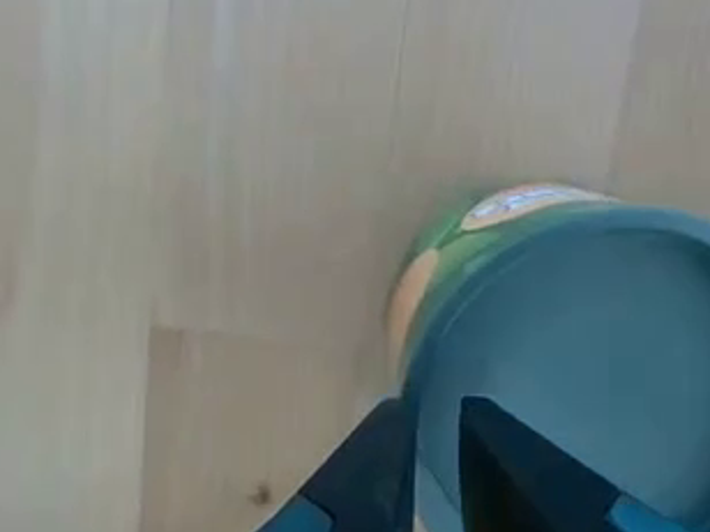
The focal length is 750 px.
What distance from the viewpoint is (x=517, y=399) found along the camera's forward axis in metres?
0.120

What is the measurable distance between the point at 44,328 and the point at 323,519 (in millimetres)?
121

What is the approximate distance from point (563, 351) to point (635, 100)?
0.069 metres

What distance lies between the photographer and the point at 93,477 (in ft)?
0.575

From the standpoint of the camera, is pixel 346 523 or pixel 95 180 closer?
pixel 346 523

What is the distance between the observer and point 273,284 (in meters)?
0.166

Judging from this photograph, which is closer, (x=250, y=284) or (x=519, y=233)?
(x=519, y=233)

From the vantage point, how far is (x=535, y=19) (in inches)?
6.15

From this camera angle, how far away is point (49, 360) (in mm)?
169

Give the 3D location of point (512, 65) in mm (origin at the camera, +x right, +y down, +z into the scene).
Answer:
(33, -42, 158)

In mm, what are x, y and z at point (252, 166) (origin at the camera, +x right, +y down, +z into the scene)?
(-22, -21, 161)

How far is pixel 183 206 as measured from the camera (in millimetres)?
162

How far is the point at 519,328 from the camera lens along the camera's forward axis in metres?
0.117

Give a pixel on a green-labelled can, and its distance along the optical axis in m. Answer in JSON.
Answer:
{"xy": [616, 371], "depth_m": 0.119}

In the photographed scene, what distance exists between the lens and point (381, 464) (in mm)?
80

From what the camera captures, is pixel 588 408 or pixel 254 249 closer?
pixel 588 408

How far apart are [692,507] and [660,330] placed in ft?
0.101

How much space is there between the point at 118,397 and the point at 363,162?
78 mm
